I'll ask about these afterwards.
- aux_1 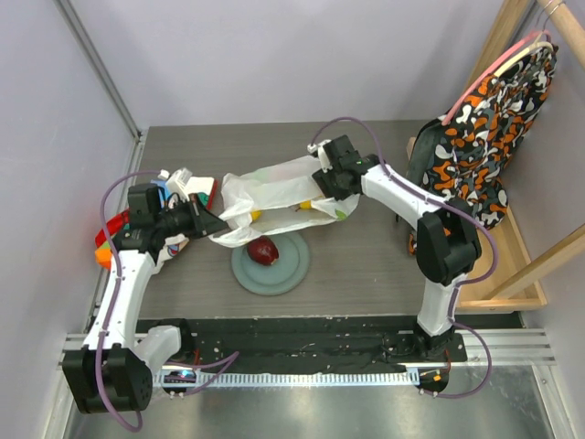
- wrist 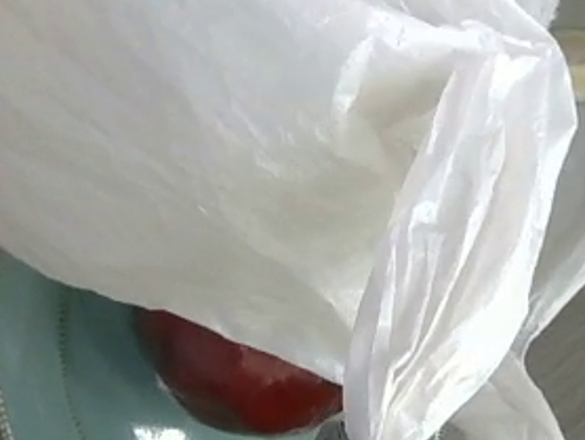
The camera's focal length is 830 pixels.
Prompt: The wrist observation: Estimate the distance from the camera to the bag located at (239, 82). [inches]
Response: 5.9 inches

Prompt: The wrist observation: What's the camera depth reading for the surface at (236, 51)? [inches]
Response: 5.9 inches

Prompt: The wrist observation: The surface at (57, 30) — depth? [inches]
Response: 6.4 inches

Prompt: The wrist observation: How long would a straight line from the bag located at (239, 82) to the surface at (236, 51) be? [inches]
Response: 0.2 inches

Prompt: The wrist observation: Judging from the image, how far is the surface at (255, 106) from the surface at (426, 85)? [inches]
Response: 1.2 inches

